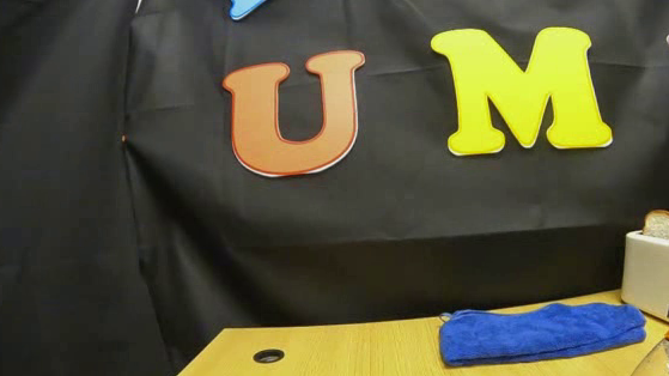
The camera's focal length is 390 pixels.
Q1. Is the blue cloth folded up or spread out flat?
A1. The blue cloth is folded up.

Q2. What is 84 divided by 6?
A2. It is 14

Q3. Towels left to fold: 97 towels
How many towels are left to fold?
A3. There are 97 towels left to fold.

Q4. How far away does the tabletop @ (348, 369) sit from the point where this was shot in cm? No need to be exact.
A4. 50 centimeters.

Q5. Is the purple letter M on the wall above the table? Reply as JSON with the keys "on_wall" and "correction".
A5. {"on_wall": true, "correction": "The letter M is yellow, not purple."}

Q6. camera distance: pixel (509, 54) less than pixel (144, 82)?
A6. Yes.

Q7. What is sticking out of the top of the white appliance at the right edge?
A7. A slice of bread is in the top of the white toaster.

